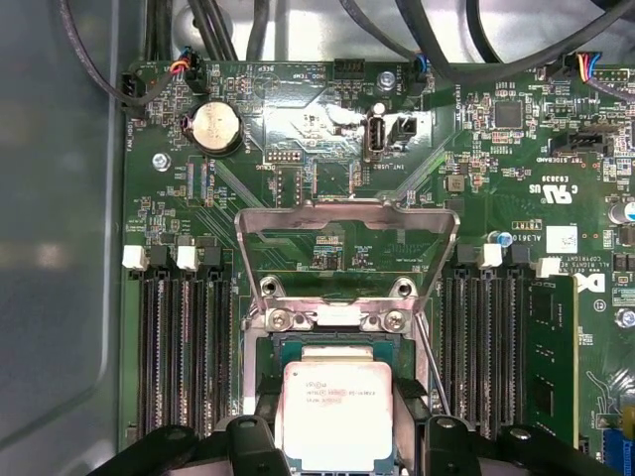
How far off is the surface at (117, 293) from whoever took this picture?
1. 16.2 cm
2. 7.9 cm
1. 16.2 cm
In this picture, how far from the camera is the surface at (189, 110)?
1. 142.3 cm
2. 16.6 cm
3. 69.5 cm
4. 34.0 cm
2. 16.6 cm
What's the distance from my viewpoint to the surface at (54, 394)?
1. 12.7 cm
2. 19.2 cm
1. 12.7 cm
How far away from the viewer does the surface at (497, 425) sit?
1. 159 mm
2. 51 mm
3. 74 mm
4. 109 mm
1. 159 mm
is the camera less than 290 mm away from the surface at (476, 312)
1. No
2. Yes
2. Yes
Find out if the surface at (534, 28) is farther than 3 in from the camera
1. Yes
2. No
1. Yes
